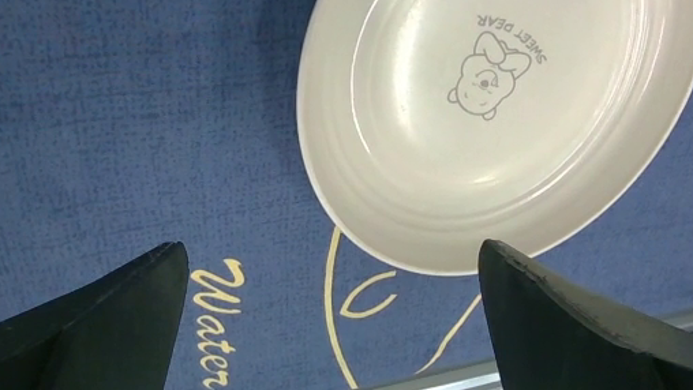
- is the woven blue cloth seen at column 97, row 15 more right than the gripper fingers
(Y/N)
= N
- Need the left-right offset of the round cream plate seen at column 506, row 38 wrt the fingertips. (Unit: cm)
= right 7.9
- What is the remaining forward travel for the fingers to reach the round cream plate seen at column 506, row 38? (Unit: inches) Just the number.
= 4.9
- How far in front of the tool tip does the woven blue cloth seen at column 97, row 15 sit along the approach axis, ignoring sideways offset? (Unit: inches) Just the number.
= 3.4
